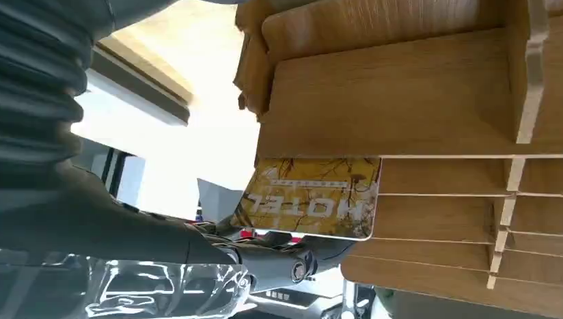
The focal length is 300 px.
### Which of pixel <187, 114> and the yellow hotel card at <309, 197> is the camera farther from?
pixel <187, 114>

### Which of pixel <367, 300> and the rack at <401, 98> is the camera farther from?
pixel <367, 300>

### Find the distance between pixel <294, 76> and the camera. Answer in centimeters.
about 13.9 centimeters

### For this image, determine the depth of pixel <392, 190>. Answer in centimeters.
about 13.2 centimeters

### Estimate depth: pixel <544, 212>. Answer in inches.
about 4.7 inches

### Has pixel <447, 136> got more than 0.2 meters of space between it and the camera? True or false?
false

